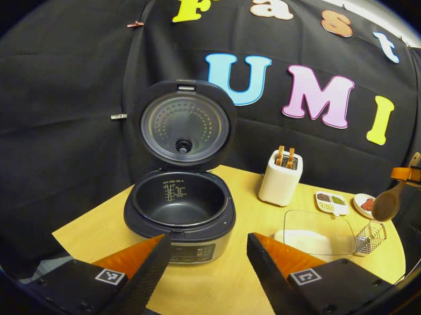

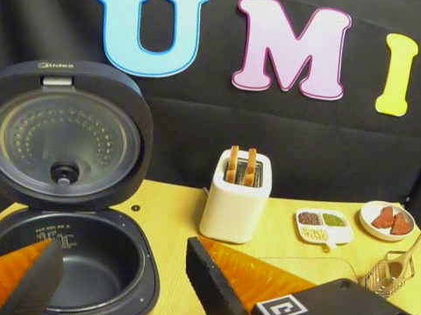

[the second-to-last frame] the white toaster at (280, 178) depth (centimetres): 53.7
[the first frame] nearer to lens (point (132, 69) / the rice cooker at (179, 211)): rice cooker at (179, 211)
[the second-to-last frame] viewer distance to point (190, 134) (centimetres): 41.1
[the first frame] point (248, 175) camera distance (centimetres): 80.4
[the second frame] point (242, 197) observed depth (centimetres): 55.6
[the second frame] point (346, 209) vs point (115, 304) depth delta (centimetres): 55.2
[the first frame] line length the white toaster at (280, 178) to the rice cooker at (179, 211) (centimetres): 34.2
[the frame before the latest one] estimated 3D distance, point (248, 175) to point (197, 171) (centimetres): 41.5
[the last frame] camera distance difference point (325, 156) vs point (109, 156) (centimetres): 49.9
